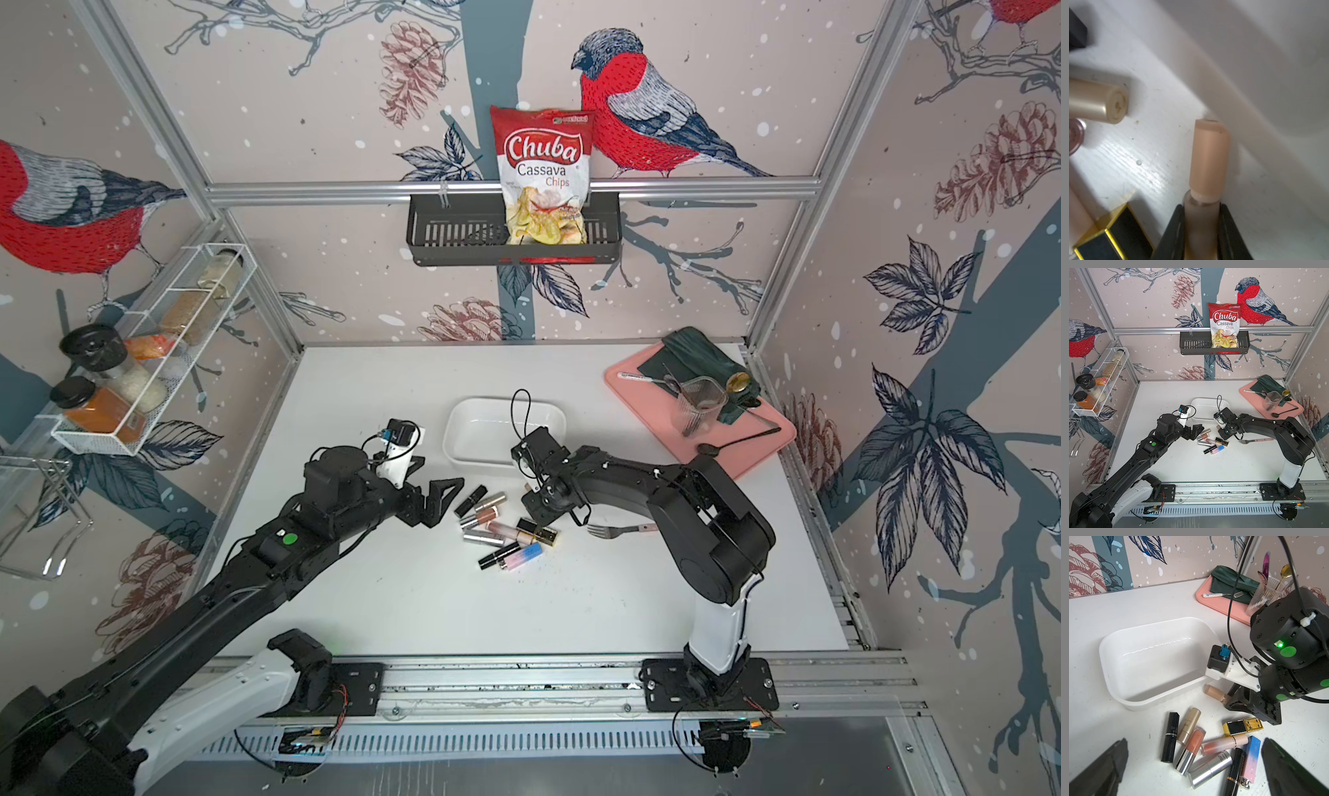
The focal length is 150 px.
### tcp to the white storage box near (1156, 662) along the approach axis, how far
In centimeters, please. Answer in a sentence.
Projected onto the approach axis, the distance from the fingertips to the white storage box near (1156, 662) comes to 24.9 cm.

### How far is the fingertip position from the beige lipstick near (1216, 692) in centimeters? Answer in a sentence.
The distance from the fingertips to the beige lipstick near (1216, 692) is 22.3 cm.

### For the white storage box near (1156, 662), what's the left/right correction for the gripper in centimeters? Answer in a sentence.
The left-right offset of the white storage box near (1156, 662) with respect to the end effector is 9.2 cm left.

